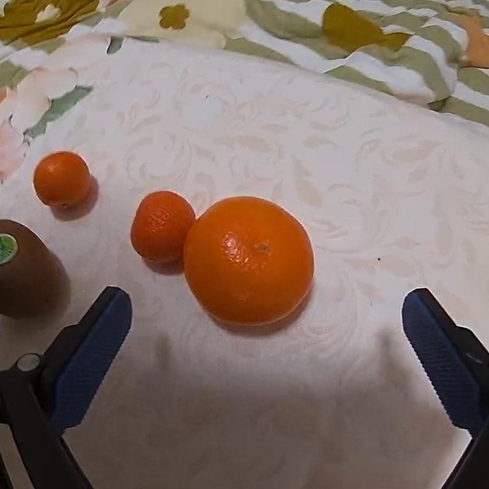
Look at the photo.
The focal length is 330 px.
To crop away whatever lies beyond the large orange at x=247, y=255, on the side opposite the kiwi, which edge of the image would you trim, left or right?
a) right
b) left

a) right

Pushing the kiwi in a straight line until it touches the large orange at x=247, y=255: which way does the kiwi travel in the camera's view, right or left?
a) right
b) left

a) right

